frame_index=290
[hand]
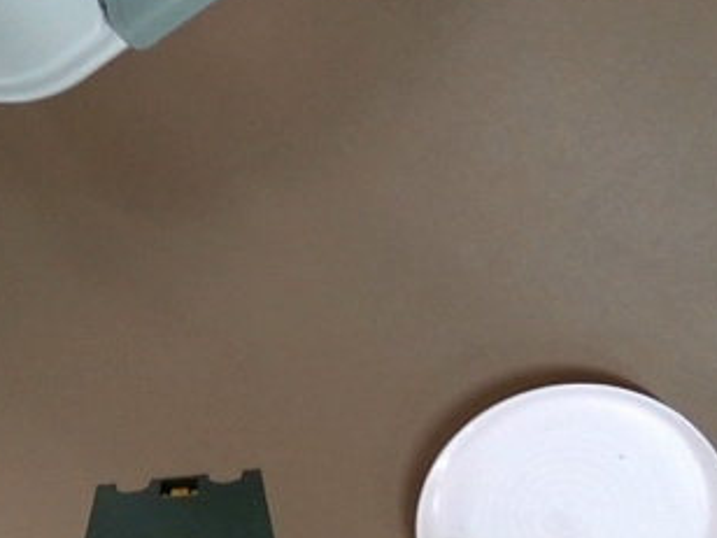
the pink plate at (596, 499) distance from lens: 22.1 inches
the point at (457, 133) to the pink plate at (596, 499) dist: 9.3 inches
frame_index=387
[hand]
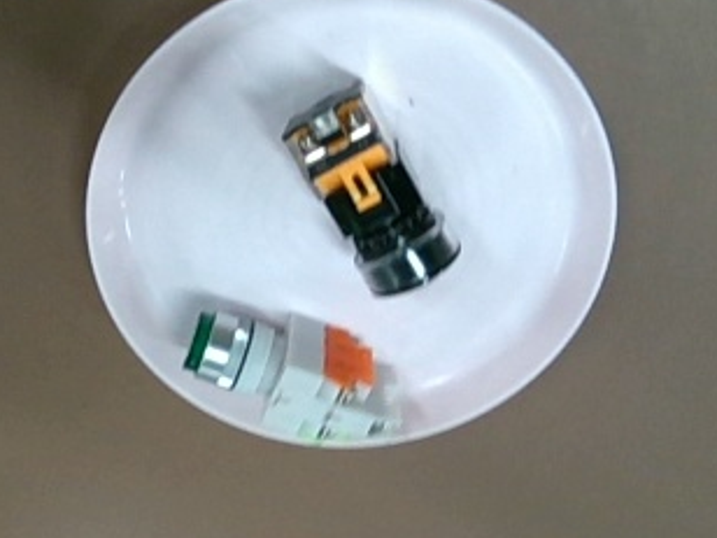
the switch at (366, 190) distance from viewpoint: 11.4 inches
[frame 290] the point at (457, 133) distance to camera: 20.4 inches
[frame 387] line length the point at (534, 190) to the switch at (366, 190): 2.8 inches
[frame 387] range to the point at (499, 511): 15.9 inches
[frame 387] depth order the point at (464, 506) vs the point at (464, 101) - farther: the point at (464, 506)
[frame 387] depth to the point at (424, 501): 15.8 inches
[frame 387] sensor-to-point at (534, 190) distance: 12.9 inches
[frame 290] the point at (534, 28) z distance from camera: 19.9 inches
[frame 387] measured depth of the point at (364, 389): 13.2 inches
